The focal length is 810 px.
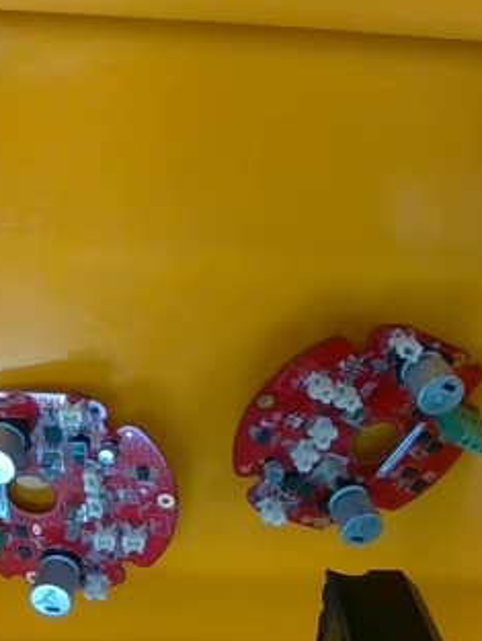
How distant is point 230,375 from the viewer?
0.29m

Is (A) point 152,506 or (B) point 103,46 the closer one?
(B) point 103,46

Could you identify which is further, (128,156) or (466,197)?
(466,197)

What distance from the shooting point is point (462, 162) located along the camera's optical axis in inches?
10.32

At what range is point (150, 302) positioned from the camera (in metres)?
0.27

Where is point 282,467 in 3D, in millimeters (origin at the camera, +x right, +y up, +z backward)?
(14, -52, -299)

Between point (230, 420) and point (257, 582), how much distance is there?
0.08 m

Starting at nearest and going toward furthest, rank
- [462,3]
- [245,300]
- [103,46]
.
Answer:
[462,3]
[103,46]
[245,300]

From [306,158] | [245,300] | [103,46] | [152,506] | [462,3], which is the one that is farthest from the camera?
[152,506]

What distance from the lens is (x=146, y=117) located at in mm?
241

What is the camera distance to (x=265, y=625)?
1.172ft

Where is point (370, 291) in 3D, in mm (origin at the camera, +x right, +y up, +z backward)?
(43, 11, -282)

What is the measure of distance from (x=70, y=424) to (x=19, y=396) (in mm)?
20

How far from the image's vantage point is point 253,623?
35.6 centimetres

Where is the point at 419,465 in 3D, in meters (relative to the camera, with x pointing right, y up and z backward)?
(0.065, -0.053, -0.318)

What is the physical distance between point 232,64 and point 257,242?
60mm

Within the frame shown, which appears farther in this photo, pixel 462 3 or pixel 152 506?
pixel 152 506

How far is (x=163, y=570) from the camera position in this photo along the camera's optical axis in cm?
33.6

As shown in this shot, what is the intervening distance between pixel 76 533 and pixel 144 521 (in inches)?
1.04

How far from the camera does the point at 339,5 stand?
0.17 meters

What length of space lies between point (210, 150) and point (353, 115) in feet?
0.15

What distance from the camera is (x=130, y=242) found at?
10.30 inches
